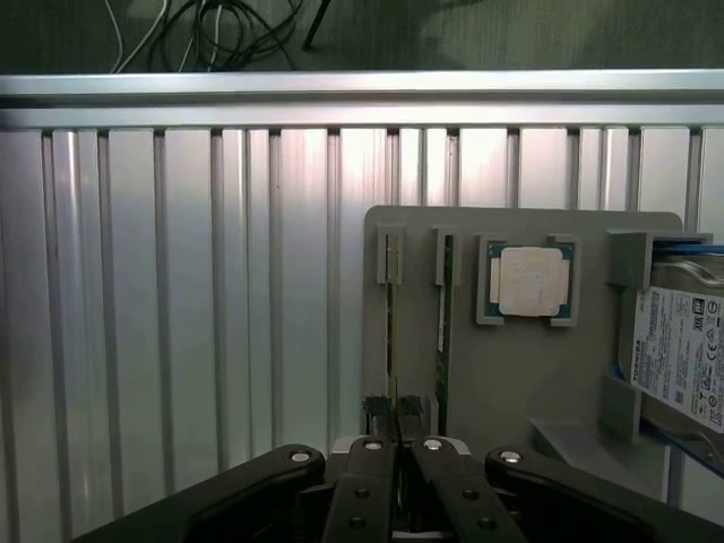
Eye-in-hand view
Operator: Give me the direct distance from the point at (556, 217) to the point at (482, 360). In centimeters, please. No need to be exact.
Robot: ~10cm
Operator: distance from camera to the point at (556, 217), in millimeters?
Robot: ~289mm
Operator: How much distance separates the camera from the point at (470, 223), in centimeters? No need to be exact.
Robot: ~29cm
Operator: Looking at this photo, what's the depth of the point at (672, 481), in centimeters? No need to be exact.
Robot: ~31cm
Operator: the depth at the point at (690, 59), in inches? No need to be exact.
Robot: ~42in
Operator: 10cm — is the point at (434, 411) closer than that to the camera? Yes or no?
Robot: no
